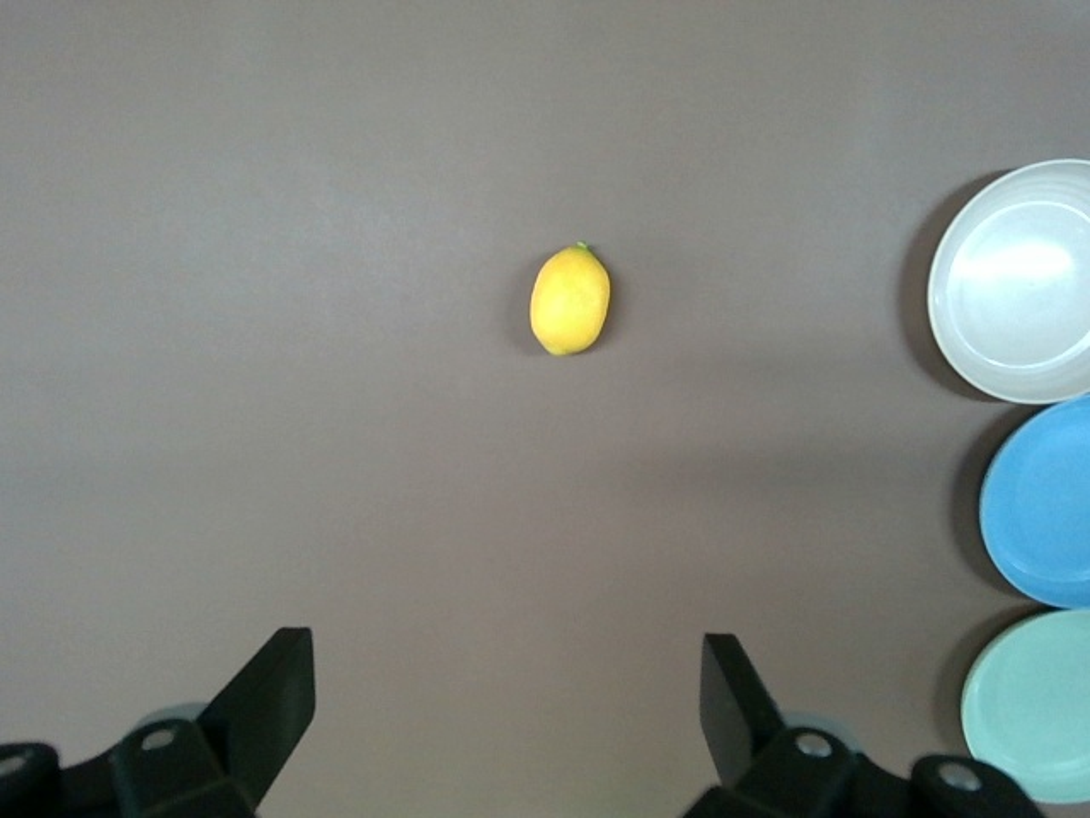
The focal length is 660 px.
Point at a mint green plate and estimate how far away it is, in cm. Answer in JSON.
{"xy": [1027, 685], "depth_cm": 61.0}
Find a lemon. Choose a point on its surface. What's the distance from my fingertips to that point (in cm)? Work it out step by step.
Where the fingertips would meet: pixel (508, 666), depth ≈ 16.4 cm
Lemon: pixel (569, 302), depth ≈ 51.4 cm
Ahead = object depth - fingertip depth = 51.4 - 16.4 = 35.0 cm
Right of the fingertips ≈ 2.5 cm
Down from the fingertips ≈ -15.1 cm
Straight-line distance = √(ahead² + right² + down²) = √(35.0² + 2.5² + (-15.1)²) = 38.2 cm
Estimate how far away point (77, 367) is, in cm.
58.7
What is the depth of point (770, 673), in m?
0.63
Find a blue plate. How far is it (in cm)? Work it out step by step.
Pixel: (1034, 495)
Edge pixels: (1034, 416), (1034, 597)
Size in the image = 597 - 416 = 181 px
True size ≈ 16.6 cm
Distance from the camera = focal length · true size / size in the image = 660 · 16.6 / 181 = 60.5 cm
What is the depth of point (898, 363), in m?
0.57
